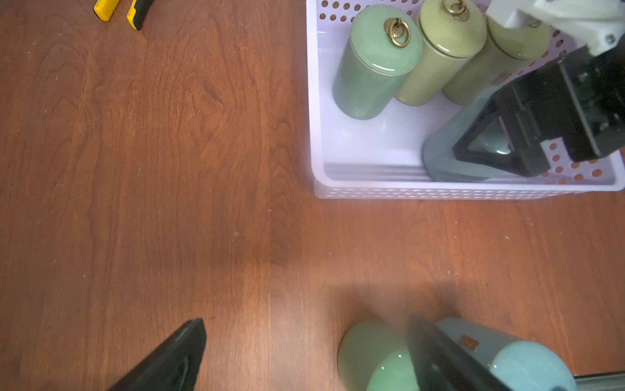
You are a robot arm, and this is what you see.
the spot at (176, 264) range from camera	24.0 cm
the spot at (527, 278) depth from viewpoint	29.0 cm
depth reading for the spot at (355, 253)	26.8 cm
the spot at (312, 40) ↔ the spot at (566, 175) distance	35.5 cm
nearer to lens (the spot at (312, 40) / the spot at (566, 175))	the spot at (312, 40)
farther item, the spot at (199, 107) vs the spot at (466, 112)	the spot at (199, 107)
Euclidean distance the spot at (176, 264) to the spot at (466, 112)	34.7 cm
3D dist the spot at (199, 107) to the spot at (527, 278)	47.9 cm
